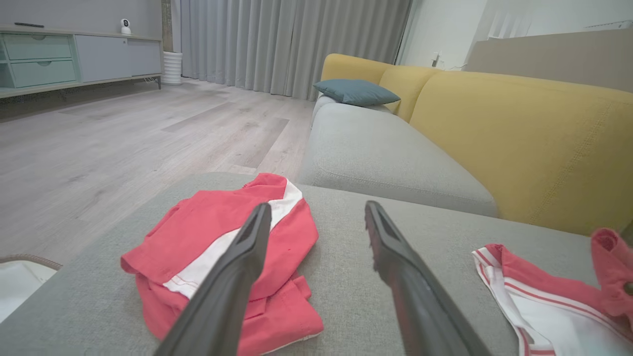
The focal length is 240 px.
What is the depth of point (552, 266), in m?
0.346
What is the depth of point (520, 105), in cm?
71.7
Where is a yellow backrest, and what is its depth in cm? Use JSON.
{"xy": [535, 132], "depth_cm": 63.8}
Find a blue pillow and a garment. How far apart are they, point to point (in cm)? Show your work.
Blue pillow: pixel (359, 93), depth: about 162.5 cm
Garment: pixel (172, 261), depth: about 22.0 cm
Offset in the image plane: about 82.7 cm
Depth offset = 162.5 - 22.0 = 140.5 cm
Total distance = sqrt(offset in the image plane^2 + depth offset^2) = sqrt(82.7^2 + 140.5^2) = 163.0 cm
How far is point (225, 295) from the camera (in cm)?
6.3
